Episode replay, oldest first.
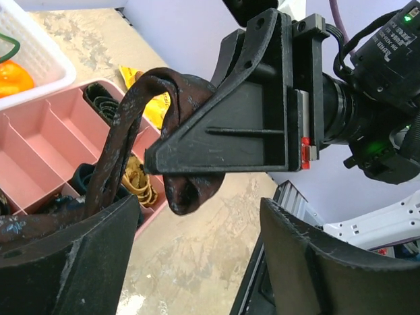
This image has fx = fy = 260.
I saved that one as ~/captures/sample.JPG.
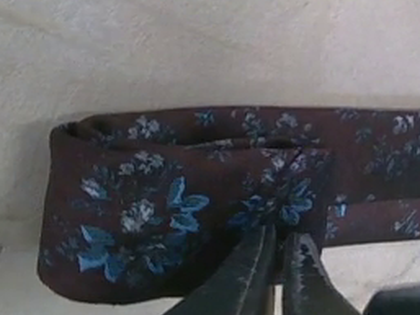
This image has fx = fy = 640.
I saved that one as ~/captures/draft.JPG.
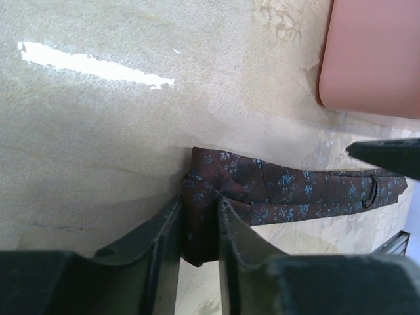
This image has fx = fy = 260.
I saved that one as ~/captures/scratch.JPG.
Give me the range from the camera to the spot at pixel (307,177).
approximately 235 mm
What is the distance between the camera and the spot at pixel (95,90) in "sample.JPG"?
approximately 445 mm
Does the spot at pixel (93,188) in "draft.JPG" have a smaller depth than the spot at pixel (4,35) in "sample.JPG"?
yep
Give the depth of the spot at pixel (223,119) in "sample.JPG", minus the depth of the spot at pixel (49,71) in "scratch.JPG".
50 mm
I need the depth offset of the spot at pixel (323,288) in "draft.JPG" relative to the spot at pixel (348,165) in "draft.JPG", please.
approximately -77 mm
